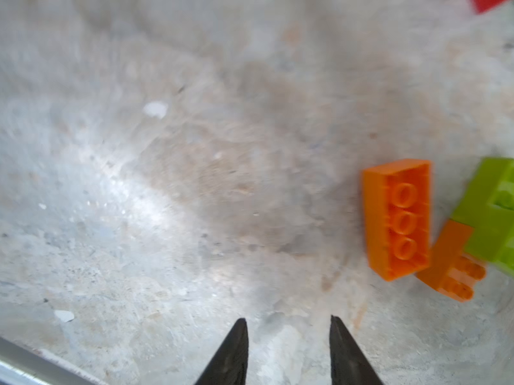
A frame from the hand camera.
Q1. In the photo, which way is away from the green brick at (x=501, y=186) for the gripper, vertically speaking?
A1. down

Q2. Which horizontal direction in the frame leads the green brick at (x=501, y=186) to the orange lego brick at (x=396, y=183)?
A2. left

Q3. Would the fingertips end up short of the green brick at (x=501, y=186) if the gripper moved forward exactly 3 centimeters?
A3. Yes

